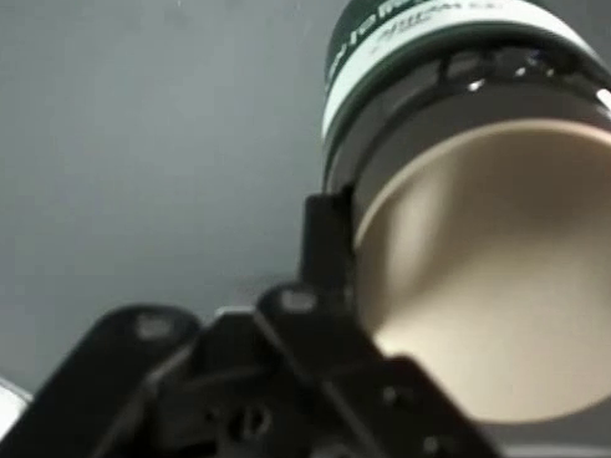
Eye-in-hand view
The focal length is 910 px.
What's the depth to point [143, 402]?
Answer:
10.5cm
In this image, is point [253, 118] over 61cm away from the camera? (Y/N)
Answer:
N
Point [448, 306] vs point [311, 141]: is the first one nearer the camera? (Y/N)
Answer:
Y
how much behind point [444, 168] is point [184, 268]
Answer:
37.9cm
